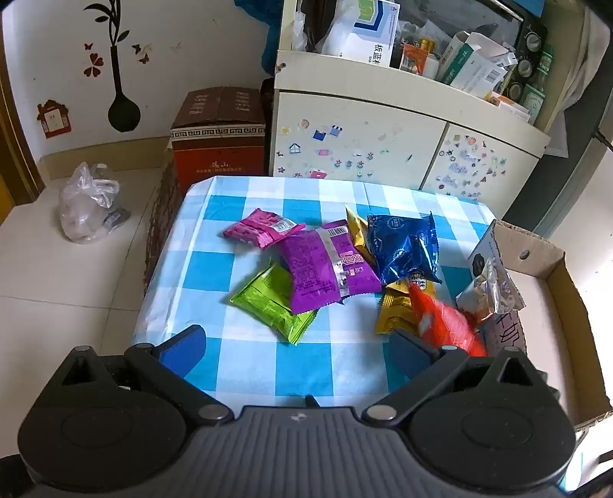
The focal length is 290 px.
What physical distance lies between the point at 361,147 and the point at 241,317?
11.93 inches

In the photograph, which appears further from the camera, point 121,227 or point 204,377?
point 121,227

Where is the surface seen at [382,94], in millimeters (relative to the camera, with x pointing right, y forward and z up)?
(118, 332, 235)

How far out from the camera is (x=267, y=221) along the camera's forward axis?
0.344 meters

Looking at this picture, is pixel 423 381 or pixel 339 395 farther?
pixel 339 395

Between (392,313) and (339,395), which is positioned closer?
(339,395)

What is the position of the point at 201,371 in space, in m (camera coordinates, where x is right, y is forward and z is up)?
(-0.091, 0.244, -0.102)

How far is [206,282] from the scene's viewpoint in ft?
1.008

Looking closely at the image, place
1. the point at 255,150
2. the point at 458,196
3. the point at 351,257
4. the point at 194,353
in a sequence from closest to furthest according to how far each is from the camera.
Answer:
the point at 194,353
the point at 351,257
the point at 458,196
the point at 255,150

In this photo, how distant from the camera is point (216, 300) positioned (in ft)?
0.964

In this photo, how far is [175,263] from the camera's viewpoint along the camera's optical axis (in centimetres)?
31.9

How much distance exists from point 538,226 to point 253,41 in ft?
2.869

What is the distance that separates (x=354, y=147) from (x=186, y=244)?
281 mm

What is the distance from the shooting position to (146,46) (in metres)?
0.559

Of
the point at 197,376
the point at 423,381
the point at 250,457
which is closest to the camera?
the point at 250,457

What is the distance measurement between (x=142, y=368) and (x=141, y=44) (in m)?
0.917

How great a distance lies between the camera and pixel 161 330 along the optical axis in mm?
263

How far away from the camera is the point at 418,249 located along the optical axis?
0.953 feet

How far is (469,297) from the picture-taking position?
0.294 m

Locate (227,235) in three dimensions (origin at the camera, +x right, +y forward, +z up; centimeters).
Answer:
(-8.9, 35.1, 3.6)

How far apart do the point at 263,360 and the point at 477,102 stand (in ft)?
1.544

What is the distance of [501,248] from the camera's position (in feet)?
1.094

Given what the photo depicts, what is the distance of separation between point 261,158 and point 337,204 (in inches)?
10.87
